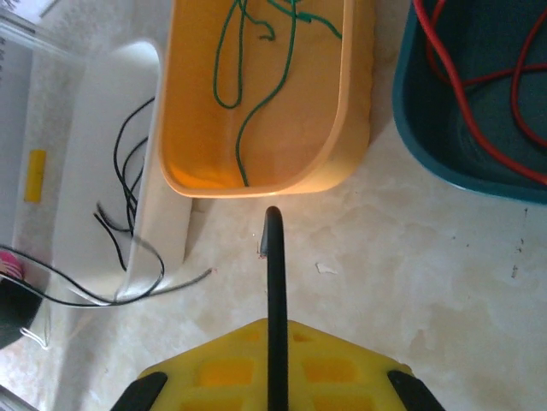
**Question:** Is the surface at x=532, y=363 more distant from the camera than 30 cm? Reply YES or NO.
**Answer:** NO.

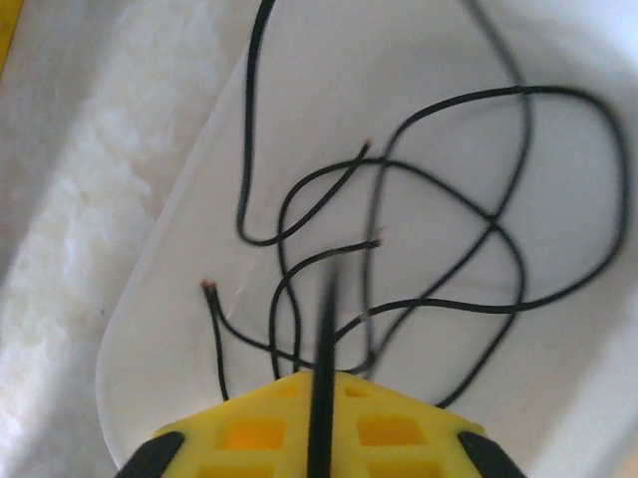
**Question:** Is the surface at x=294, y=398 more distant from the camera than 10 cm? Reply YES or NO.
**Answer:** NO.

